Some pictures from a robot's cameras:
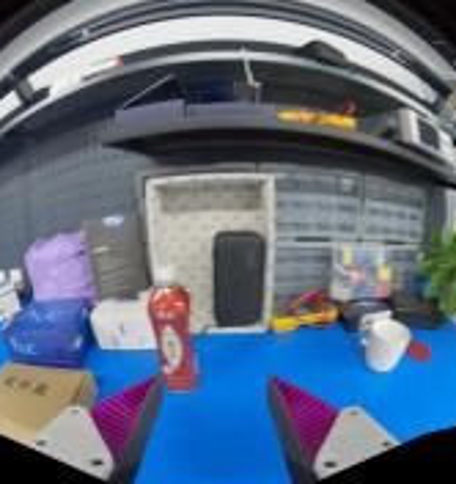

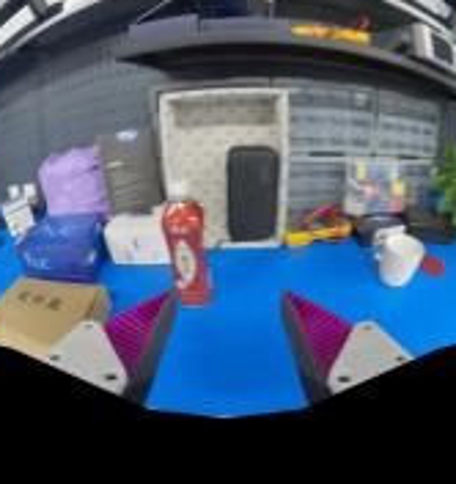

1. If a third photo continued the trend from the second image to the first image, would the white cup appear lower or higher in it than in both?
Lower
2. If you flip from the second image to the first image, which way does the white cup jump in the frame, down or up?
Down
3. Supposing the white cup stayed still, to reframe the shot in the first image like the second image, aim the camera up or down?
Down
